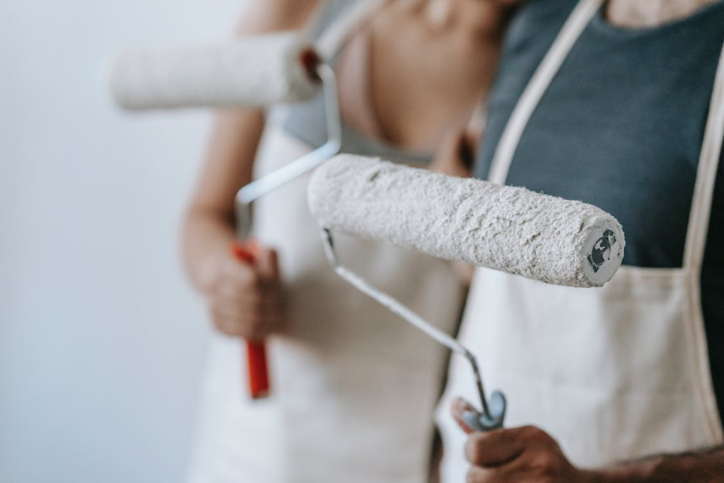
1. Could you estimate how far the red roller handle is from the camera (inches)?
50 in
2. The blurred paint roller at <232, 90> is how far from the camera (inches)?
44 in
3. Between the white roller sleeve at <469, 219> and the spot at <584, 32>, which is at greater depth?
the spot at <584, 32>
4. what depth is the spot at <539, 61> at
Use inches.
44 in
